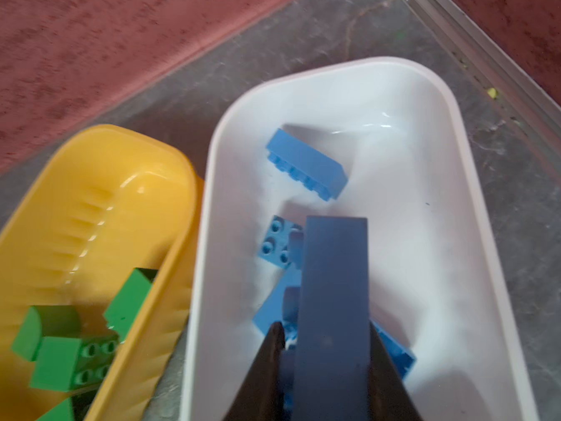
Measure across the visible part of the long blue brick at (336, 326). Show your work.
Physical size ≈ 1.9 cm
Edges: (298, 326), (369, 326)
Size in the image = 369 − 298 = 71 px
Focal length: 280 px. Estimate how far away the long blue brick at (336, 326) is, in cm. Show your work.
Distance from the camera = focal length × physical size ÷ size in the image = 280 × 1.9 ÷ 71 = 7.5 cm
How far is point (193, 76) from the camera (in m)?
0.330
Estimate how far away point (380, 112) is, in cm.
22.6
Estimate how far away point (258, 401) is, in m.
0.062
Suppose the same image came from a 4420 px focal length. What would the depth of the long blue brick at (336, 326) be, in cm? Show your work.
Distance from the camera = focal length × physical size ÷ size in the image = 4420 × 1.9 ÷ 71 = 118.3 cm
